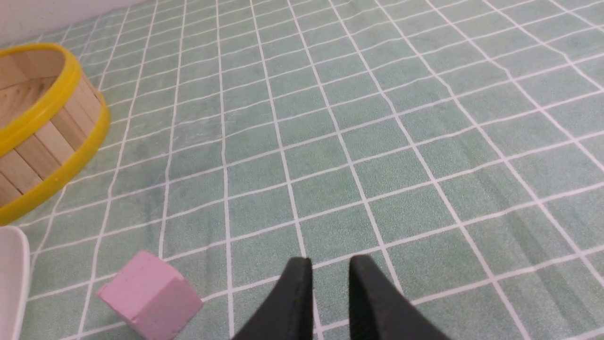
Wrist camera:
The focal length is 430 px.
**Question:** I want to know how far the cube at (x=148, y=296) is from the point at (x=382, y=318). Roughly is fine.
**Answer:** Approximately 19 centimeters.

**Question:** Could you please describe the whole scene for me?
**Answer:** A pale green surface with light lines fills most of the view, and a pink block rests on it near the lower left. A round yellow and tan object and part of a pale, rounded item are cut off by the left edge. Two dark gripper fingertips reach in from the bottom.

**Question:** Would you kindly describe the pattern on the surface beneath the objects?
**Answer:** It has a grid of whitish lines crossing each other.

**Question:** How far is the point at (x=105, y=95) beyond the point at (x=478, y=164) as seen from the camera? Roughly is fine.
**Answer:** Approximately 20 centimeters.

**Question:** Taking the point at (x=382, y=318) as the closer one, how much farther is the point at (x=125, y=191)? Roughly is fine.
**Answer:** Approximately 28 centimeters.

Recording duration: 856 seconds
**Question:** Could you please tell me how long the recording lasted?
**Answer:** 856 seconds

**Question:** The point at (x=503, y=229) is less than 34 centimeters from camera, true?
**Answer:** Yes.

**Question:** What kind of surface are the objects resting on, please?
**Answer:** A flat, pale green surface

